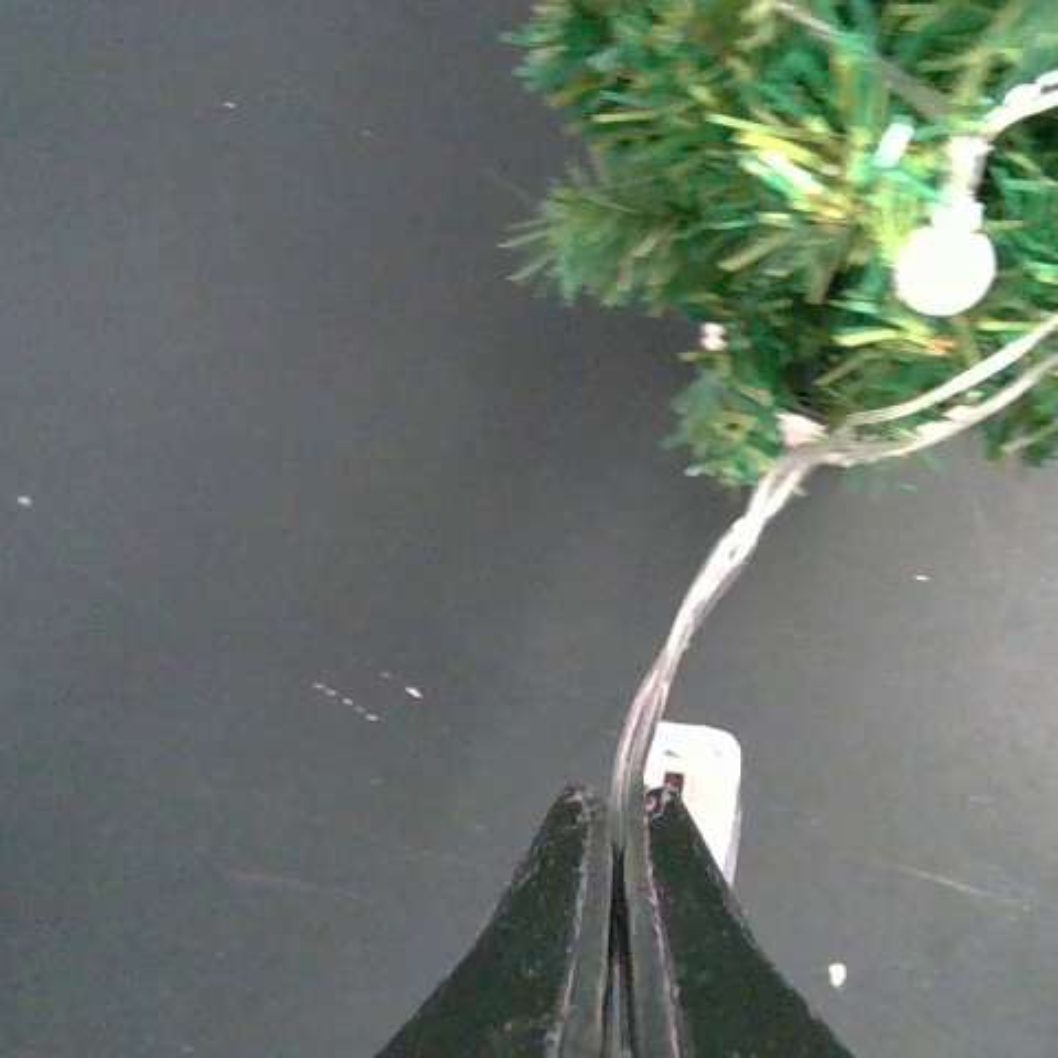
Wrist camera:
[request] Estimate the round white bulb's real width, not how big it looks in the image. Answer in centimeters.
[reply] It's about 1.6 cm across.
